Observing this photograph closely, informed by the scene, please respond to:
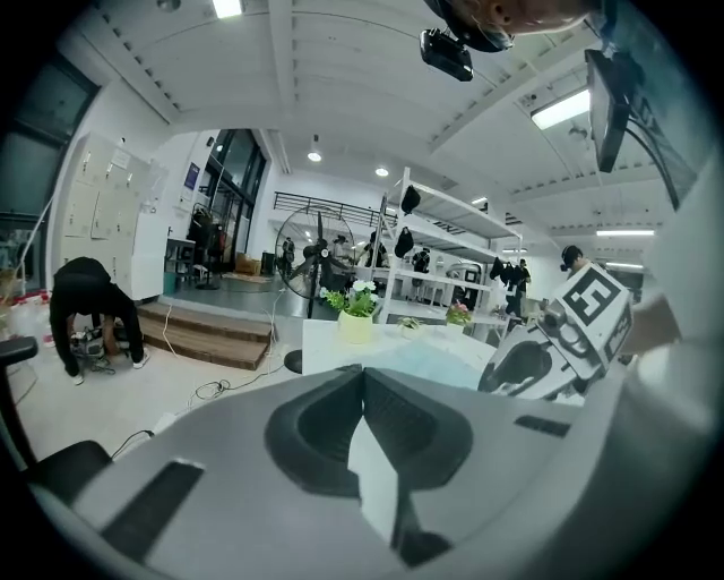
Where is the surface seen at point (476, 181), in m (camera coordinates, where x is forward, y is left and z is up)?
(2.196, -1.869, 1.689)

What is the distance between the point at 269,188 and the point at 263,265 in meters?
3.105

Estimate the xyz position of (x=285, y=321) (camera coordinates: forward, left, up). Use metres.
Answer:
(1.923, 0.902, -0.418)

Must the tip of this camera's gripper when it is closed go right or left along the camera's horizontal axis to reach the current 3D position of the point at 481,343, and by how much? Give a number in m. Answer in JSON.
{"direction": "right", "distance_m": 0.490}

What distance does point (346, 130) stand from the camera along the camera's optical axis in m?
1.705

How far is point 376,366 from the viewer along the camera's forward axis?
14.54 inches

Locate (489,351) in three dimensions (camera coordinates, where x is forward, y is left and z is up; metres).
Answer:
(0.524, -0.475, -0.243)

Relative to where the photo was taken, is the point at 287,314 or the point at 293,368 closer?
the point at 293,368

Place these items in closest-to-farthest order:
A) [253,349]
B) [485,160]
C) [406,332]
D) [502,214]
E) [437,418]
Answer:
1. [437,418]
2. [406,332]
3. [253,349]
4. [485,160]
5. [502,214]

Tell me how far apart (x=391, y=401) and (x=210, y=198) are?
5060 millimetres

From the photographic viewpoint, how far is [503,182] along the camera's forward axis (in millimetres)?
2178

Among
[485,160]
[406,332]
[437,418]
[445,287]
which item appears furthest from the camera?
[445,287]

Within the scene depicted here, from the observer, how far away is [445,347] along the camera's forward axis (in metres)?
0.540

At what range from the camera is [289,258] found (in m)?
1.233

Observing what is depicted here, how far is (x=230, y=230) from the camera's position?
4266 millimetres

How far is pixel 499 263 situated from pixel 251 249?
22.639 feet

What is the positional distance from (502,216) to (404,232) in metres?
2.409

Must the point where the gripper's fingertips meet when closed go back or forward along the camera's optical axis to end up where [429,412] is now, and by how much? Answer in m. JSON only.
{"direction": "back", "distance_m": 0.051}

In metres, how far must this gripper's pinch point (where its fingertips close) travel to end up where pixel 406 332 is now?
0.497

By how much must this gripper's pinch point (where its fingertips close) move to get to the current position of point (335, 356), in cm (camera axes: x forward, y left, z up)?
(27.8, 6.9, -11.4)

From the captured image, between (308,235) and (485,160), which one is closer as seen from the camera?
(308,235)

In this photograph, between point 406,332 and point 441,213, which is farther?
point 441,213

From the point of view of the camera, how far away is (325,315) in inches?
90.94

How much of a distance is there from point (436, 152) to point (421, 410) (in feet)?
9.014

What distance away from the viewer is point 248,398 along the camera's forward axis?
6.4cm

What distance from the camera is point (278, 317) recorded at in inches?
74.33

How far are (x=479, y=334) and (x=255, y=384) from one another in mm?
3110
